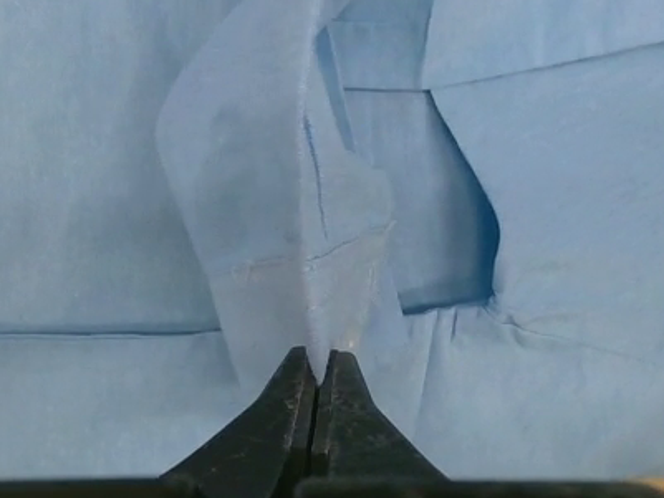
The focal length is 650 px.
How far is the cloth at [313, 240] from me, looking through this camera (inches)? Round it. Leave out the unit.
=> 8
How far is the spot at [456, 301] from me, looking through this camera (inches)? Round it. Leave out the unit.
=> 10
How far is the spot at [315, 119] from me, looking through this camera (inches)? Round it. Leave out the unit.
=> 9
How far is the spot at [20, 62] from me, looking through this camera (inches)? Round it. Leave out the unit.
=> 8
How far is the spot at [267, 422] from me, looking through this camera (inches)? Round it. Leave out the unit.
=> 4
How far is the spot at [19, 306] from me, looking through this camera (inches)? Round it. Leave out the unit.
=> 8
